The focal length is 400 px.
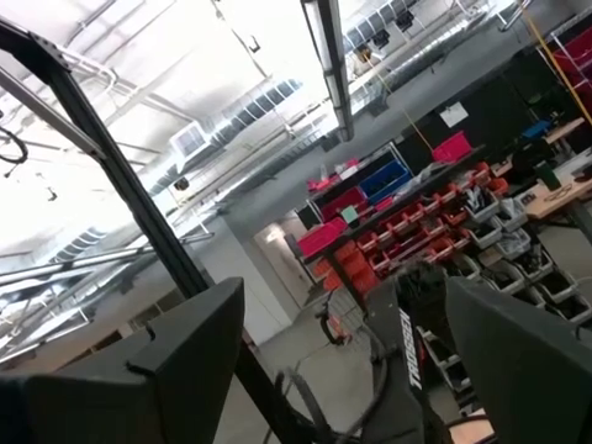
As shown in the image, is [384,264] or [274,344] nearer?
[384,264]

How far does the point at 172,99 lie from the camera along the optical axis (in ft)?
11.746

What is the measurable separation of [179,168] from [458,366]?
10.566 ft

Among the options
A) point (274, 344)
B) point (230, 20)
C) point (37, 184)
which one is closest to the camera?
point (230, 20)

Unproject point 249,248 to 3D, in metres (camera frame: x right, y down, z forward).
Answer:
(-0.636, 0.369, 5.538)

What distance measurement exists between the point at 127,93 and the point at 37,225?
5.681 ft

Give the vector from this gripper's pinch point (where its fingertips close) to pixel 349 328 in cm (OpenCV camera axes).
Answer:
(37.1, 74.2, 271.8)

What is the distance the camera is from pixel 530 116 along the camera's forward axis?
14.423ft

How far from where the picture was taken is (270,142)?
5.043 metres

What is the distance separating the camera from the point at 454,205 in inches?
85.89

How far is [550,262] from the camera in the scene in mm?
2070

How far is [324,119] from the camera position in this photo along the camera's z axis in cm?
494.4

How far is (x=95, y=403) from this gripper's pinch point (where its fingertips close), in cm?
7.3

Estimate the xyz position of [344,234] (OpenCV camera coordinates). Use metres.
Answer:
(0.305, 0.081, 2.482)

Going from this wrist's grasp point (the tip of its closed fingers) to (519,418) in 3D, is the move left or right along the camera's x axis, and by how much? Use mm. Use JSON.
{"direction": "right", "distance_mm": 30}

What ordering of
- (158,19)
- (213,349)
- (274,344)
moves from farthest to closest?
(274,344) → (158,19) → (213,349)

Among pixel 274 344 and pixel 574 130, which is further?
pixel 274 344

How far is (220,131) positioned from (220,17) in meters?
1.188

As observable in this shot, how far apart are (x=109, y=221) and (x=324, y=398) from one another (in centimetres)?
277.5

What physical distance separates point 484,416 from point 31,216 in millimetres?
4125

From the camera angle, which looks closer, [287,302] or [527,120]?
[527,120]

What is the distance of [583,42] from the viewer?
13.561ft

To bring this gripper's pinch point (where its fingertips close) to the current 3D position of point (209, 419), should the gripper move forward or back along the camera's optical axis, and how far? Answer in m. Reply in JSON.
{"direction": "back", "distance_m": 0.029}

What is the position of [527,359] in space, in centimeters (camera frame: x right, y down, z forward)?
(4.2, 2.5, 7.1)

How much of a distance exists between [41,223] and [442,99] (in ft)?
15.278

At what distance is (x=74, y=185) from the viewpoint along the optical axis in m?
3.791

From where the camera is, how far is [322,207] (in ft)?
14.073
